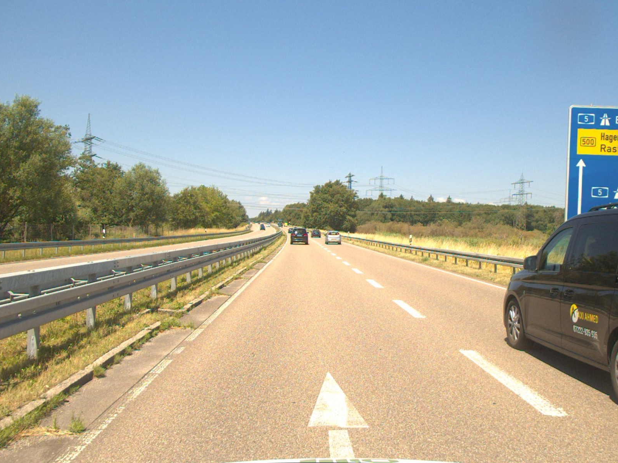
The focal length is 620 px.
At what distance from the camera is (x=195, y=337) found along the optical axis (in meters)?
8.73

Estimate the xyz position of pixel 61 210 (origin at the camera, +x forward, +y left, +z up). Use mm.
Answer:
(59218, 23387, 1889)

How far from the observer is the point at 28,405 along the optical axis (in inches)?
195

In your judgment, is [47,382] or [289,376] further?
[289,376]

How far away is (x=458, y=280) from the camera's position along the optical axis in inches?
755

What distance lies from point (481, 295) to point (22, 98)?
45988mm

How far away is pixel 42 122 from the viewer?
169 feet

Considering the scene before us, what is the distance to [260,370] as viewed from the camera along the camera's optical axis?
22.2 feet

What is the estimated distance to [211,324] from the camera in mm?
9915

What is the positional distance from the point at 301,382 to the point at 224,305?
6.41 meters

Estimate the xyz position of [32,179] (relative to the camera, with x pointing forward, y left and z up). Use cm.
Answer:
(4952, 2185, 390)

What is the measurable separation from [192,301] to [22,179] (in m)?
42.4

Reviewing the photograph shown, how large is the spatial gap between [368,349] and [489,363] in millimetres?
1540

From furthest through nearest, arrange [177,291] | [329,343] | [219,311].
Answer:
[177,291] → [219,311] → [329,343]

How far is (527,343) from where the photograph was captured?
27.7 ft

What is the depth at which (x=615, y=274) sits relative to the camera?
5806mm

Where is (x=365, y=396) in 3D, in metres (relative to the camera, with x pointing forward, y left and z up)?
(5.73, -0.52, -1.45)

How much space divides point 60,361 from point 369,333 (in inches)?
173

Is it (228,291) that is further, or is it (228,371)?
(228,291)

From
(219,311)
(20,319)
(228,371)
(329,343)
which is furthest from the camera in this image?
(219,311)

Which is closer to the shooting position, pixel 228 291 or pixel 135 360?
pixel 135 360

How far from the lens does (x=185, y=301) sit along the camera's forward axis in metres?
11.7

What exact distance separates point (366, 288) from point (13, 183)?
136ft
